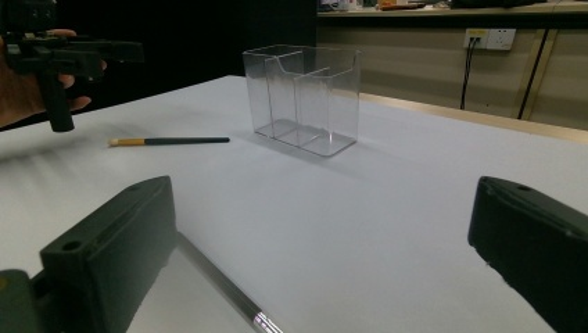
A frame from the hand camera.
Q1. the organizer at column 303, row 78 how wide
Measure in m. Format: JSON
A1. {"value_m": 0.129}

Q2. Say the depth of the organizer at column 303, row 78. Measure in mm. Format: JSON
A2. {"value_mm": 294}

